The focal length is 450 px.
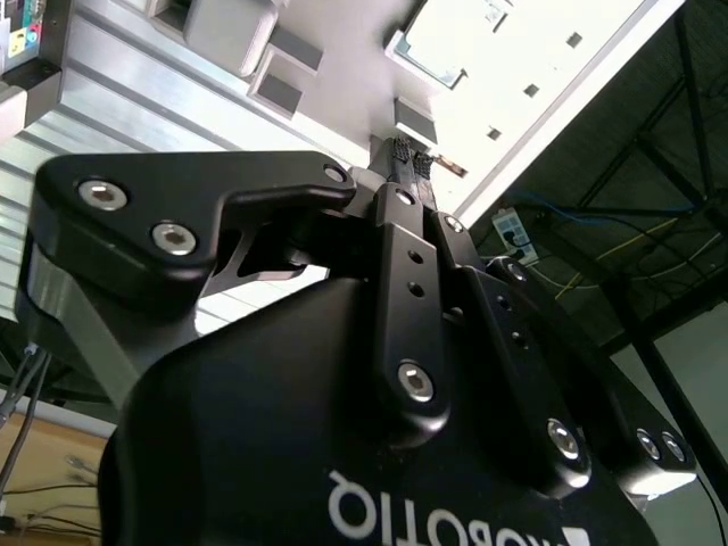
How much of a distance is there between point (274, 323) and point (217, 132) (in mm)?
323

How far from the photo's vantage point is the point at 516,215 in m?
1.35

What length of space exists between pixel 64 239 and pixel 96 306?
0.038 feet

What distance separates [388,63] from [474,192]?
5.22 inches

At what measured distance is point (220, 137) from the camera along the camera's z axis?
14.25 inches

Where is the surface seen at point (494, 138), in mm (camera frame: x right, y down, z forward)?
(105, -105, 355)

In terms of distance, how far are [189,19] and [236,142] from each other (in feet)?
0.64

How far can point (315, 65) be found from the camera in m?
0.29

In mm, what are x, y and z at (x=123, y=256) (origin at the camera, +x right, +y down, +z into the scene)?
(-37, -2, 70)

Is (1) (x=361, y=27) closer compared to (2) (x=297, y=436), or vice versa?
(2) (x=297, y=436)

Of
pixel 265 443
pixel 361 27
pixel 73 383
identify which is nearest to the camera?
pixel 265 443

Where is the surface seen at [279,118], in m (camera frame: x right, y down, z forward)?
(-0.064, -0.119, 0.352)

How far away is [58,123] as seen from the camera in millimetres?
348

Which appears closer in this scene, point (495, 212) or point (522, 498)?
point (522, 498)

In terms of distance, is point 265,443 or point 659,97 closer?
point 265,443

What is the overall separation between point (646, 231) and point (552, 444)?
5.086 feet

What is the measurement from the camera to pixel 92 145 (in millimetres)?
361

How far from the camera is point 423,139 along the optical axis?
0.31 metres

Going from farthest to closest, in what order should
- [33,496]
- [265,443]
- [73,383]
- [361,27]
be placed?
1. [73,383]
2. [33,496]
3. [361,27]
4. [265,443]

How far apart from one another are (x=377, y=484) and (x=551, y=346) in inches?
2.59

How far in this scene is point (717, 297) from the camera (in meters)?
1.14

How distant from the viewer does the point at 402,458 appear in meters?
0.07

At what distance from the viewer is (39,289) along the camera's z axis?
0.08 meters
